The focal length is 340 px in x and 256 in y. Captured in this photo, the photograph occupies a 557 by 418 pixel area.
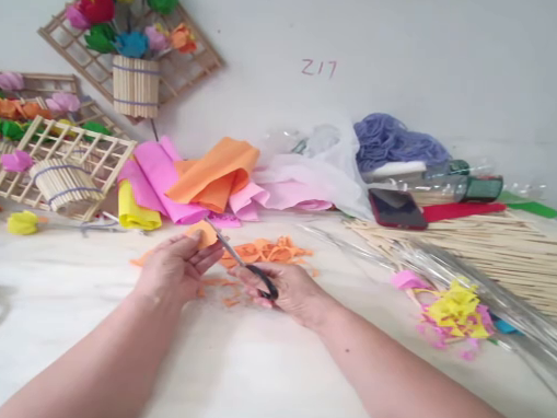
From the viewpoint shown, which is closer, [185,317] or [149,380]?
[149,380]

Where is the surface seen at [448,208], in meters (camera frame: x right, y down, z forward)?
(0.296, 0.008, 0.677)

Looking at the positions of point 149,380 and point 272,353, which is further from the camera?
point 272,353

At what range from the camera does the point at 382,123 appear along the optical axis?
72.5 centimetres

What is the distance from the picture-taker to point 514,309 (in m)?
0.399

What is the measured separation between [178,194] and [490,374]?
1.587 feet

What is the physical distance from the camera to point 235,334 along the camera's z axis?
1.058 feet

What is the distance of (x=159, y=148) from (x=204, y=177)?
6.77 inches

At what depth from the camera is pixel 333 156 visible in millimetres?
692

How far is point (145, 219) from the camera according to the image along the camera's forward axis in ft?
1.676

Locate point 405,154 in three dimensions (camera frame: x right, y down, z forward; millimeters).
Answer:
(231, -126, 744)

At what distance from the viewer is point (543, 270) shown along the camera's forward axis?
516 mm

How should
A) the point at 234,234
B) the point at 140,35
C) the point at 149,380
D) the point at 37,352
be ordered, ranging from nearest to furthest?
the point at 149,380
the point at 37,352
the point at 234,234
the point at 140,35

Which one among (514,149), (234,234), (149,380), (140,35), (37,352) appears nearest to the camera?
(149,380)

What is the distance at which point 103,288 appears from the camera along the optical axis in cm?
36.6

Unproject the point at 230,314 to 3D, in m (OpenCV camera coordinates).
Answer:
(-0.053, 0.152, 0.352)

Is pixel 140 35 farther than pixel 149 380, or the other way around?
pixel 140 35

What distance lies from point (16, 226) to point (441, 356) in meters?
0.570

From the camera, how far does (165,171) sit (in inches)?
25.00

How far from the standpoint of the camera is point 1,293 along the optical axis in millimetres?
330

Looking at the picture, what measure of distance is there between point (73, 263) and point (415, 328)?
428 millimetres

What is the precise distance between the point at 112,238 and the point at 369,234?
399mm

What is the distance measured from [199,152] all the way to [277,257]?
0.405 meters
